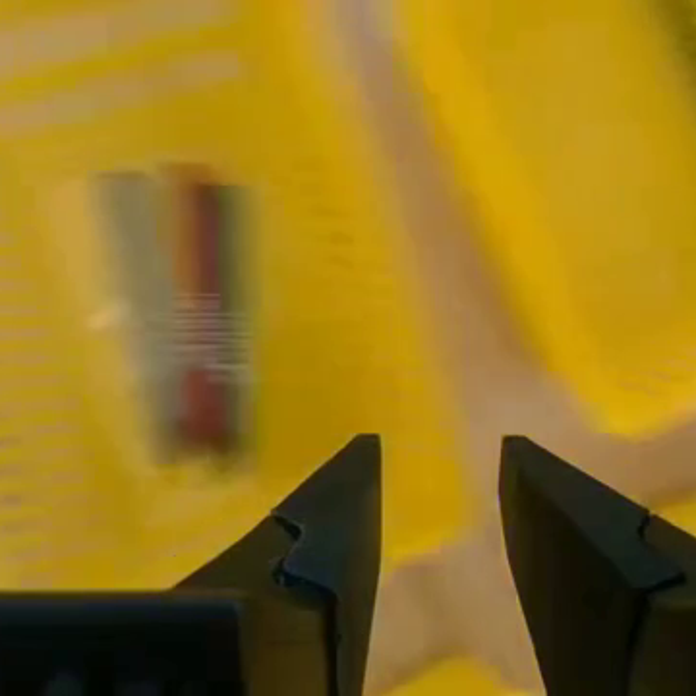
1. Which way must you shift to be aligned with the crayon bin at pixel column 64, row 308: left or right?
Left, as far as I can tell.
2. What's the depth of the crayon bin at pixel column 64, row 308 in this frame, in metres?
The crayon bin at pixel column 64, row 308 sits about 0.189 m away.
